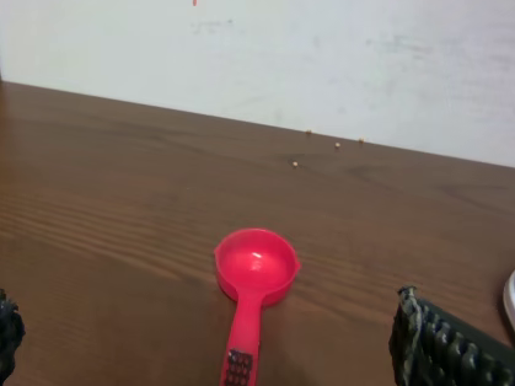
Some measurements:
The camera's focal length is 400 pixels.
| the red measuring scoop at column 257, row 262 camera depth (cm) | 32.4 |
| lateral correction for the red measuring scoop at column 257, row 262 | right |
